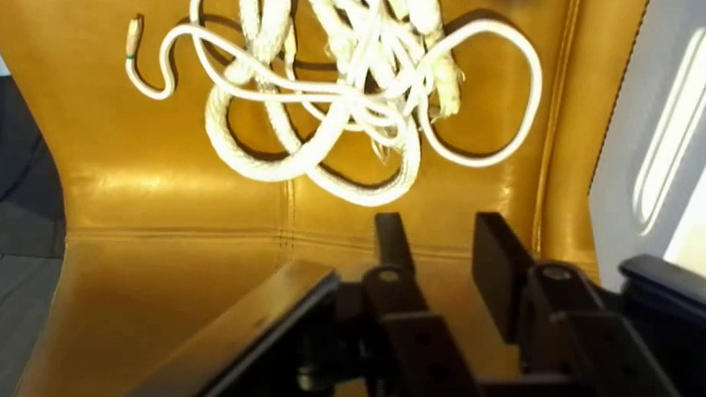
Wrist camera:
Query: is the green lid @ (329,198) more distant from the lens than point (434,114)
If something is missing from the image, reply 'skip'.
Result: skip
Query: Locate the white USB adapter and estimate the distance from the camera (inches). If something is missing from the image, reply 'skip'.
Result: skip
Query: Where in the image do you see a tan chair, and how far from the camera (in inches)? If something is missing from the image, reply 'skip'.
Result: (175,309), 19.0 inches
